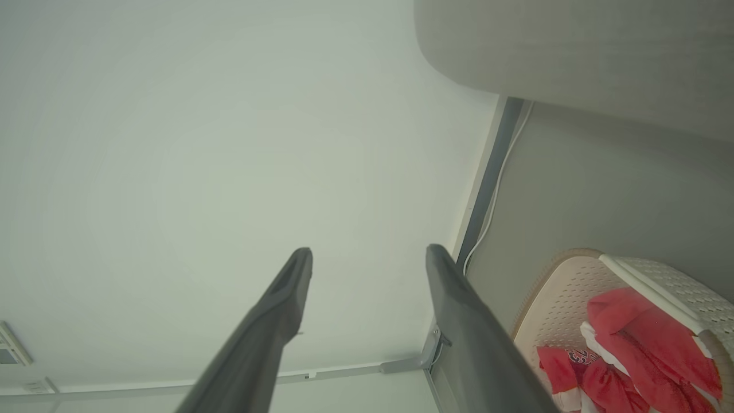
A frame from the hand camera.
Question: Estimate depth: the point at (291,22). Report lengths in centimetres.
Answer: ~48.1 cm

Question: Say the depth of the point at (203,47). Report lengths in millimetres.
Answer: ~463 mm

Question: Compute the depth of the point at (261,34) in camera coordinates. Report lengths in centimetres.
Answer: ~48.1 cm

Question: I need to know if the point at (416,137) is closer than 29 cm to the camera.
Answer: no

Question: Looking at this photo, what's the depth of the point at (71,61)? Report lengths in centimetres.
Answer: ~41.9 cm

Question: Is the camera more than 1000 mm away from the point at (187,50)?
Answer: no

